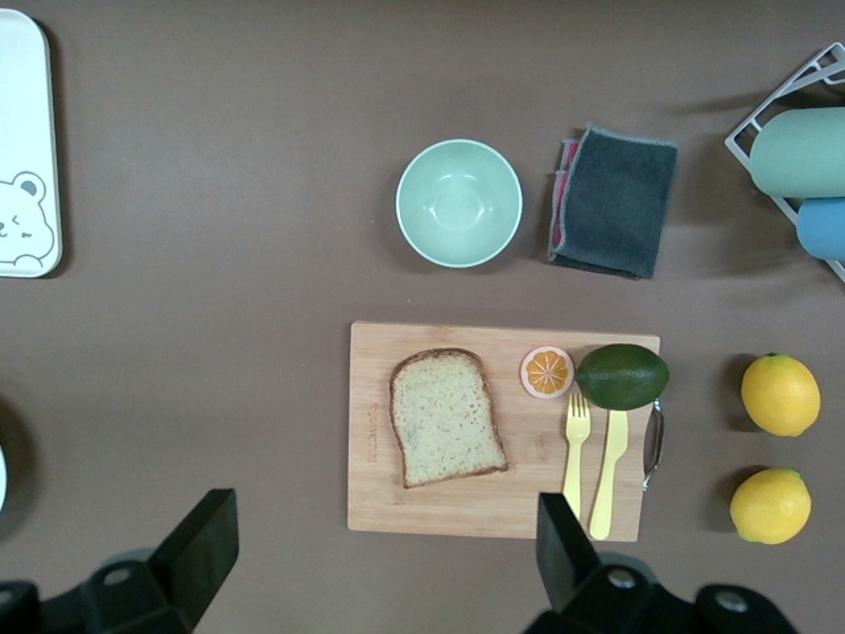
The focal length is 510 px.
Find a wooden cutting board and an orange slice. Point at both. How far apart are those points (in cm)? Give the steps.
Wooden cutting board: at (494, 505), depth ≈ 56.8 cm
Orange slice: at (547, 373), depth ≈ 54.1 cm
Gap in the image plane ≈ 15.9 cm
Depth gap = 56.8 − 54.1 = 2.7 cm
Straight-line distance = √(gap in the image plane² + depth gap²) = √(15.9² + 2.7²) = 16.1 cm
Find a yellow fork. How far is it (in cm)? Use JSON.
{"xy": [578, 408], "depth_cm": 54.4}
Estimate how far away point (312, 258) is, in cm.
54.7
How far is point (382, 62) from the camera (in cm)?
51.8
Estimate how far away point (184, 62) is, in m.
0.522
